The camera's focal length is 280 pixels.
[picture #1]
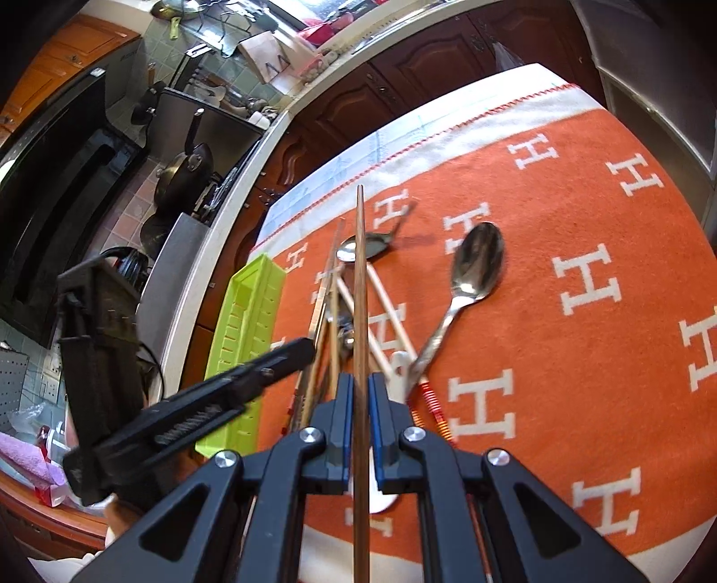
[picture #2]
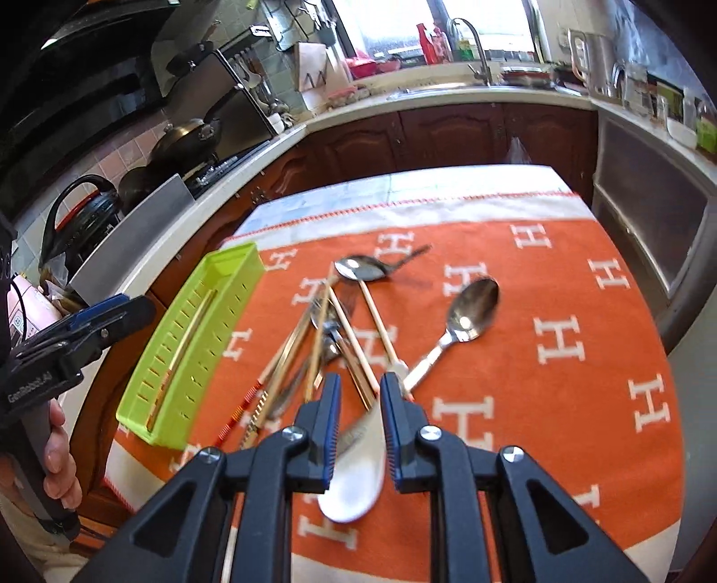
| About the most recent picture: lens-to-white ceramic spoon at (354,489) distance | 157 millimetres. |
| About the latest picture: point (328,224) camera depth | 422 millimetres. |
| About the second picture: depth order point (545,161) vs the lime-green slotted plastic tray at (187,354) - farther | Point (545,161). |
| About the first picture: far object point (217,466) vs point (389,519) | Point (389,519). |
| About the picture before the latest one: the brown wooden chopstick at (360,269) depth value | 156 millimetres. |
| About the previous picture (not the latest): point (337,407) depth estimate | 93 millimetres. |
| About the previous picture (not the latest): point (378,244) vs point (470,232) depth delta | 90 millimetres. |
